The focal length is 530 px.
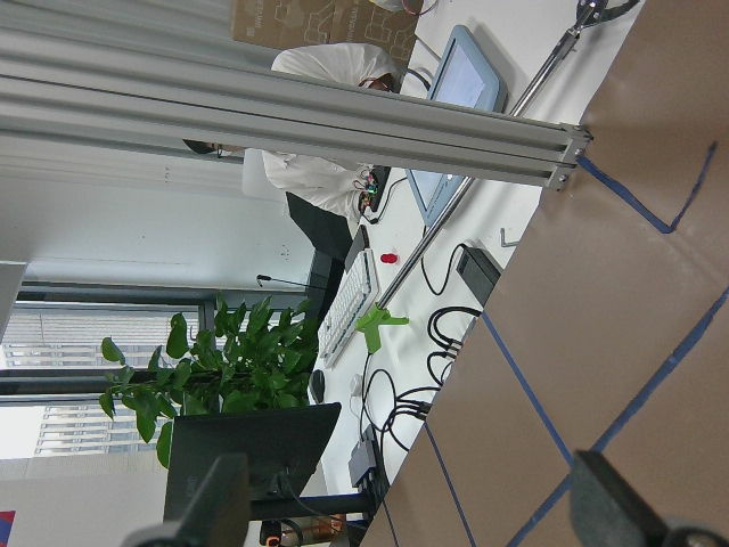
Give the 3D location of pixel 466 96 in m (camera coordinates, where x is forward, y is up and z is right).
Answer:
(0.866, 0.290, 0.163)

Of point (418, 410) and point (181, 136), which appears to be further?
point (418, 410)

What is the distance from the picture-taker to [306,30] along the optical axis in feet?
8.944

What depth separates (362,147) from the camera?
47.9 cm

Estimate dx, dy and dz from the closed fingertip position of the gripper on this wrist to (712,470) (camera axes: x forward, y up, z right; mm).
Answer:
(248, -95, 256)

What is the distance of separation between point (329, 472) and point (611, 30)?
4.252 ft

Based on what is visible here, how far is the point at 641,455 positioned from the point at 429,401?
0.520 meters

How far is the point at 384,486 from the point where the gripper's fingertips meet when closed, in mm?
1050

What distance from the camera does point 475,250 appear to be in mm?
848

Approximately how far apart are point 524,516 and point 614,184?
38.5cm

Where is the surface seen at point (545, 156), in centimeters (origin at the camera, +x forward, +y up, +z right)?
(53.8, 11.9, 18.1)

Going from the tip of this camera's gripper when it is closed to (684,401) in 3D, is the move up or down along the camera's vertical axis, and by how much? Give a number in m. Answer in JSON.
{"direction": "down", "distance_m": 0.048}

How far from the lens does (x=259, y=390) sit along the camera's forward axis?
2.997 m

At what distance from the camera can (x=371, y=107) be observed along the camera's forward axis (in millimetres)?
457

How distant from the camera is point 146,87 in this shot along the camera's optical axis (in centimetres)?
40.2

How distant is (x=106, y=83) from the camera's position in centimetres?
39.7

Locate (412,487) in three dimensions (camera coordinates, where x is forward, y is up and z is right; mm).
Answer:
(881, -355, 76)

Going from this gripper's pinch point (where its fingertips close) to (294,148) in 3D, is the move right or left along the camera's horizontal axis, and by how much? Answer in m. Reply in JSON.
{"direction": "left", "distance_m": 0.075}

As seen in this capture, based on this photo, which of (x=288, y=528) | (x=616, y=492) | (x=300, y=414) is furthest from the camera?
(x=288, y=528)

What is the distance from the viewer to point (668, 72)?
0.462 m

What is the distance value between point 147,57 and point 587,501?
1.330 feet

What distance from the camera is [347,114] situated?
1.502 feet

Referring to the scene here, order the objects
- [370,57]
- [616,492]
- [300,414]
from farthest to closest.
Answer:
[370,57], [300,414], [616,492]

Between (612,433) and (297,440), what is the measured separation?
2.341ft

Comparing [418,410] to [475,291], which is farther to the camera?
[418,410]

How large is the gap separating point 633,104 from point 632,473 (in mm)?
340

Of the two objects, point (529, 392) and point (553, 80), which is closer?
point (529, 392)
